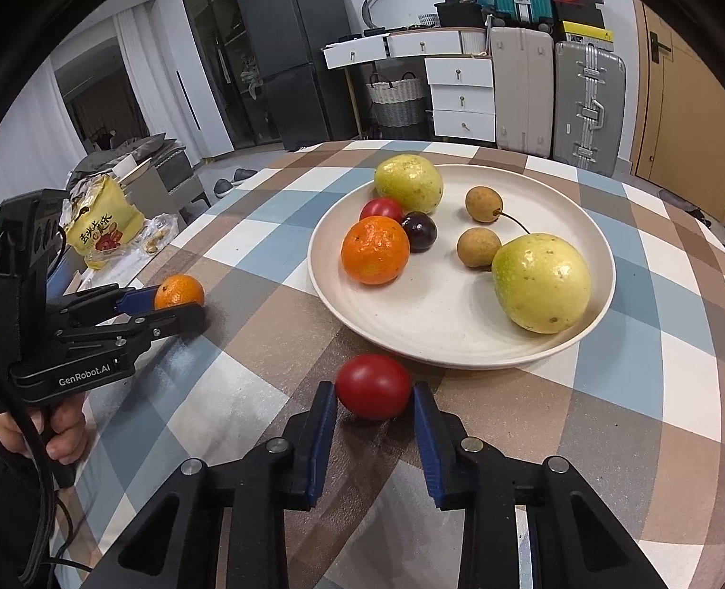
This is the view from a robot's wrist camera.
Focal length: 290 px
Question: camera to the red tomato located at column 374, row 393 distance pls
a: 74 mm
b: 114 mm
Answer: b

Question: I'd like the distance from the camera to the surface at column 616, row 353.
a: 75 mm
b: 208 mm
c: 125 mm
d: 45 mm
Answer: c

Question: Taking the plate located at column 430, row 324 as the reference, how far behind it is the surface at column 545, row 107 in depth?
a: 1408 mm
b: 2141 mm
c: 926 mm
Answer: c

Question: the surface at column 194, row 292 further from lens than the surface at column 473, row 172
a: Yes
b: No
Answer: b

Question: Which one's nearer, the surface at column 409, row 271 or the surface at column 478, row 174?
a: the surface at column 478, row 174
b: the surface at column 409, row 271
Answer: b

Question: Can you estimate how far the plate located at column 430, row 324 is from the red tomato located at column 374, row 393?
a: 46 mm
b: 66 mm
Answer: b

